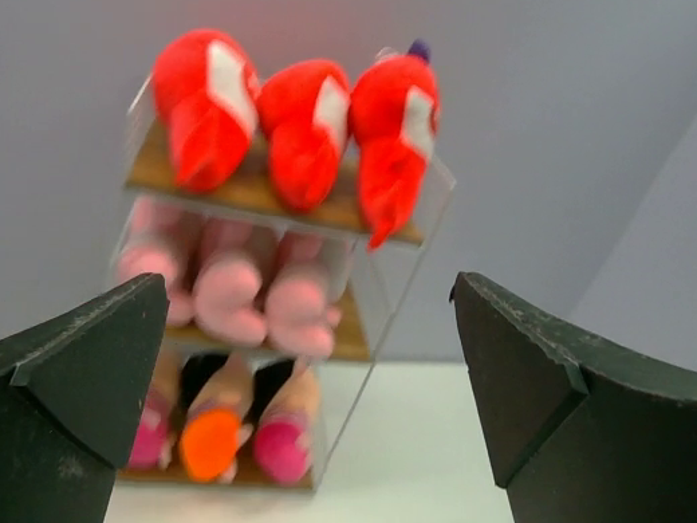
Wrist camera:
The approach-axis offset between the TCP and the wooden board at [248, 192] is 9.9in.
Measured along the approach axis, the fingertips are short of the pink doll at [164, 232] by 9.8in.
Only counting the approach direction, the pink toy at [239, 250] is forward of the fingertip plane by 9.4in.
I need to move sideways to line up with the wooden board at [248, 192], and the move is 2.8in left.
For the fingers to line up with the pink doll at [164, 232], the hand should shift 6.5in left.
